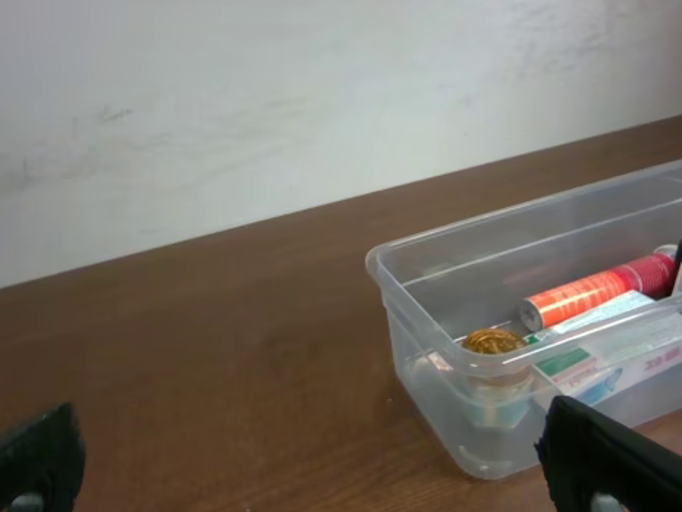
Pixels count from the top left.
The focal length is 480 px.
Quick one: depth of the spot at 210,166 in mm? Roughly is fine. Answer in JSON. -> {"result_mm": 590}
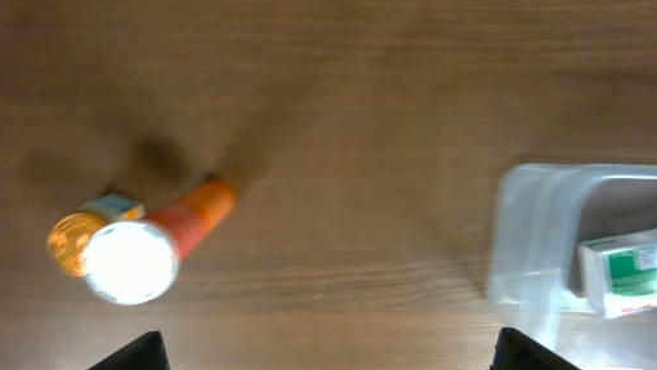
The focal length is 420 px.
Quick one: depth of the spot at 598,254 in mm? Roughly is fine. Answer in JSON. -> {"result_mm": 278}
